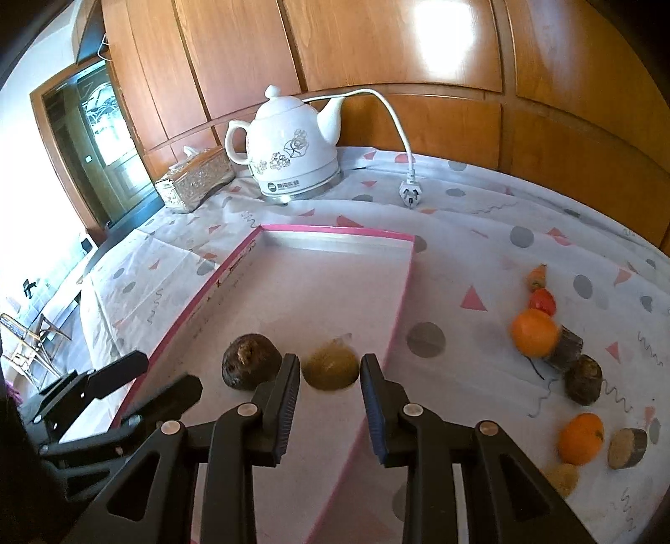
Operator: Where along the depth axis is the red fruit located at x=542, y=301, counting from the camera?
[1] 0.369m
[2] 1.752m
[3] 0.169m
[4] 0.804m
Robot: 3
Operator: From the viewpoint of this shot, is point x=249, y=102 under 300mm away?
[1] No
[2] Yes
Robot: 1
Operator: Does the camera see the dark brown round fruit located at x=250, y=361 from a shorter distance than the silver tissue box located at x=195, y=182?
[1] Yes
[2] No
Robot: 1
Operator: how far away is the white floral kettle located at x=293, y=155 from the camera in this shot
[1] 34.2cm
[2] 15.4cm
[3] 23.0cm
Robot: 1
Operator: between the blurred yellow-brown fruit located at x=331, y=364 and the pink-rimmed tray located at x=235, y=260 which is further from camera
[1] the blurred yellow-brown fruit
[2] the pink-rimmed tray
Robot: 2
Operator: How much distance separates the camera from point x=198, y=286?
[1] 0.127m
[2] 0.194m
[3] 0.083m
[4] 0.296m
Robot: 4
